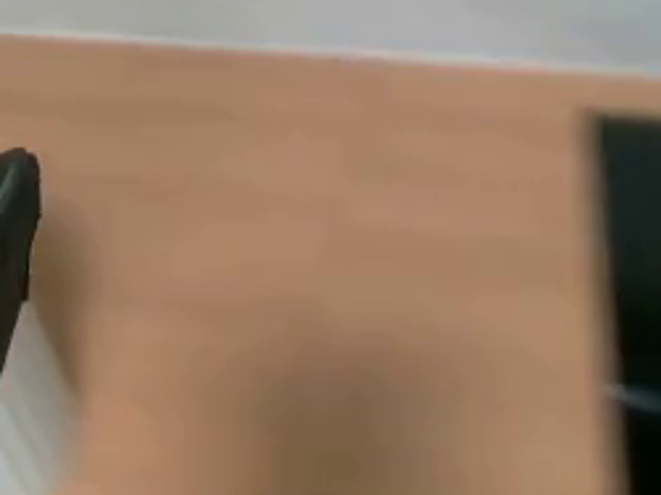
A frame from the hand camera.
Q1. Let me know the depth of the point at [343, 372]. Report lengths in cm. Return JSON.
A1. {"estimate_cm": 58.7}

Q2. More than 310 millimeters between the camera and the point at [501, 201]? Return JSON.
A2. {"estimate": true}

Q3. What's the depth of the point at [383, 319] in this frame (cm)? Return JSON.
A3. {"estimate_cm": 62.1}

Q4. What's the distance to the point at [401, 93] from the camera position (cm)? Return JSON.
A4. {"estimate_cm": 82.4}

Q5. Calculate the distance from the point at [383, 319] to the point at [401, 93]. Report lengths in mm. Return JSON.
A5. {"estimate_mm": 286}

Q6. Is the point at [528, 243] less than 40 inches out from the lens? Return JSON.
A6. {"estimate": true}

